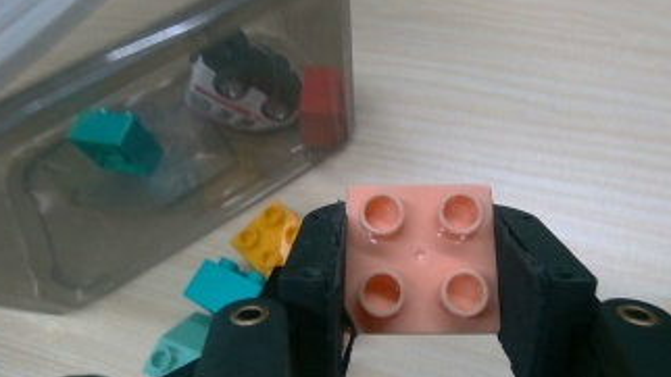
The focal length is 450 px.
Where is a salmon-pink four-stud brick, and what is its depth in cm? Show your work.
Location: (419, 248)
Opposite edges: (423, 186), (423, 332)
Span in the image = 332 - 186 = 146 px
Real span: about 3.0 cm
Distance = focal length * real span / span in the image = 450 * 3.0 / 146 = 9.2 cm
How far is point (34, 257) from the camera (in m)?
0.177
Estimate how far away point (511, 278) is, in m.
0.085
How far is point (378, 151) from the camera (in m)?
0.262
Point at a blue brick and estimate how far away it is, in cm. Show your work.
Location: (221, 286)
Opposite edges: (213, 310), (235, 266)
Span in the image = sqrt((235 - 213)^2 + (310 - 266)^2) = 49 px
Real span: about 2.2 cm
Distance = focal length * real span / span in the image = 450 * 2.2 / 49 = 20.2 cm
